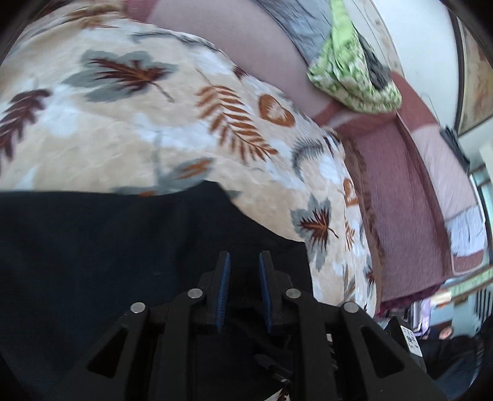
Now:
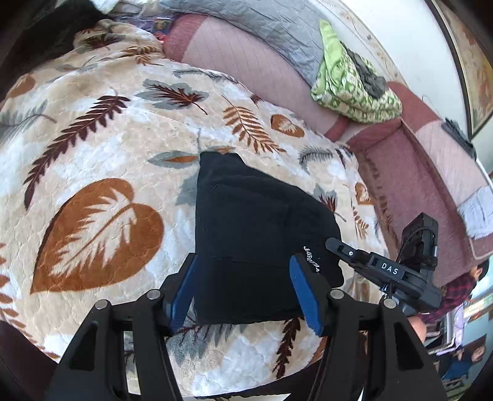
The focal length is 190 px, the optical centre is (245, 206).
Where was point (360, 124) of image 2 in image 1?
[353, 112]
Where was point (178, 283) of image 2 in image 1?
on the gripper
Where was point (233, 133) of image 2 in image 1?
[211, 132]
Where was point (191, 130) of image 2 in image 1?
[145, 137]
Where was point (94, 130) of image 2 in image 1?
out of view
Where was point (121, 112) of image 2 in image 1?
[35, 120]
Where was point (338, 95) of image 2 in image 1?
[342, 80]
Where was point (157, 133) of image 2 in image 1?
[88, 156]
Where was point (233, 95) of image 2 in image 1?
[211, 67]
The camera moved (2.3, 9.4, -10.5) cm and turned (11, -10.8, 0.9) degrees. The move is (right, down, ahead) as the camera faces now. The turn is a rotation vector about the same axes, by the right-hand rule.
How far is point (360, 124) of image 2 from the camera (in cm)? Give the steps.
In image 1: (353, 112)
Lens distortion: too large to triangulate
Depth ~ 68.8 cm
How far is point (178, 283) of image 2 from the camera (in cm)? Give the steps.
In image 1: it moves with the camera, so can't triangulate
Depth ~ 8.2 cm
